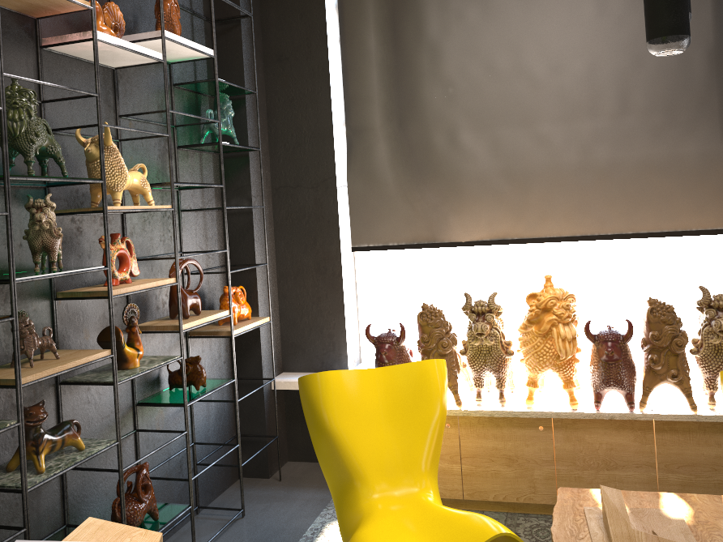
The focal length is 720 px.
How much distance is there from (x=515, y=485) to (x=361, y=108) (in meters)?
2.27

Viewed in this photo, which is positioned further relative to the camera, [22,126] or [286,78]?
[286,78]

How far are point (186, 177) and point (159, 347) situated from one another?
93cm

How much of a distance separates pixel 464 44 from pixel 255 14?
1.32 metres

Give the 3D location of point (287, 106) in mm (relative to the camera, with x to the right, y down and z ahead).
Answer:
(-466, -1032, 4423)

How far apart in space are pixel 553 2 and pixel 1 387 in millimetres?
3326

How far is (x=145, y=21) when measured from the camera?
3.50 m

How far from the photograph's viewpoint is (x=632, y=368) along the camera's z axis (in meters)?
3.43

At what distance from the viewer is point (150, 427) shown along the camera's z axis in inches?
138

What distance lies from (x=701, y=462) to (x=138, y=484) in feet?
8.18

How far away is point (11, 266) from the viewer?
2288 millimetres

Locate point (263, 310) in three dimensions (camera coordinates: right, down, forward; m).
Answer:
(-0.59, 0.24, 4.35)

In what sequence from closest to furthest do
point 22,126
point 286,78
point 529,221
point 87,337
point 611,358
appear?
1. point 22,126
2. point 87,337
3. point 611,358
4. point 529,221
5. point 286,78

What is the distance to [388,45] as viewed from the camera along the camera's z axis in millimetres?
4219

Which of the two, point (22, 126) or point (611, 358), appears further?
point (611, 358)

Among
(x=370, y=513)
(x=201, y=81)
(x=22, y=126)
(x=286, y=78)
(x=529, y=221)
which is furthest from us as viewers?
(x=286, y=78)

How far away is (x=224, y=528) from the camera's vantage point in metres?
3.62

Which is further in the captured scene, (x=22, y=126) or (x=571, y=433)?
(x=571, y=433)

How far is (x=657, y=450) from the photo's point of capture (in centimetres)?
343

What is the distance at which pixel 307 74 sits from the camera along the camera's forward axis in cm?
436

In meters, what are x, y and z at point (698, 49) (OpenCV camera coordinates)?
(1.79, -1.18, 3.75)

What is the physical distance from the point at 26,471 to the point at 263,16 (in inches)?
121

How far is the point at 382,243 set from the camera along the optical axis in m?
4.34
